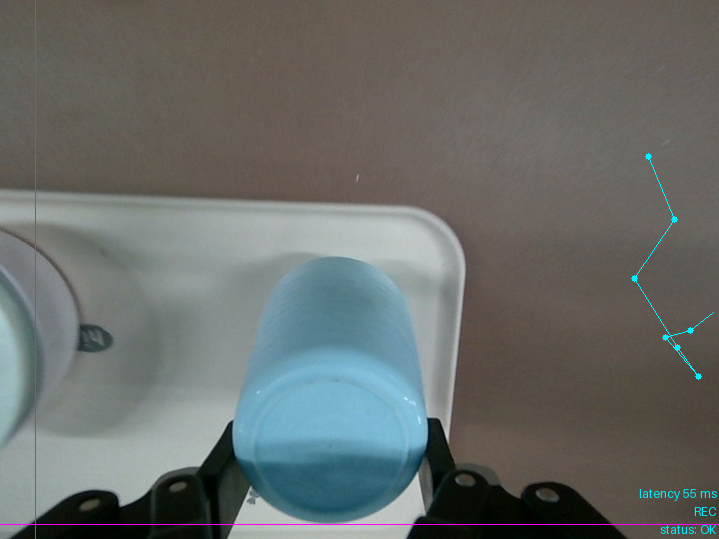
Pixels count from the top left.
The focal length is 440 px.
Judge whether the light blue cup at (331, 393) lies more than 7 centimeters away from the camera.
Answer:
Yes
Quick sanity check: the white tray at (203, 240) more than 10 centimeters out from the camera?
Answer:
Yes
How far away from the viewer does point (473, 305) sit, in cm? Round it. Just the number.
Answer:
24
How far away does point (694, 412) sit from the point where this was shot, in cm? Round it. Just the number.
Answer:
27
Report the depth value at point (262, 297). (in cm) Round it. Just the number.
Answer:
23
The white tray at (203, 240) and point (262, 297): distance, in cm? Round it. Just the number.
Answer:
4
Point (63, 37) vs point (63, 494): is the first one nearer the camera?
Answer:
Yes
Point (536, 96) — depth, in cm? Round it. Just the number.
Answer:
22
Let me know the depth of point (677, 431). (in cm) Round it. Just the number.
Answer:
27
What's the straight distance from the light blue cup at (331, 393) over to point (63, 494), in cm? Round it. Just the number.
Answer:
23
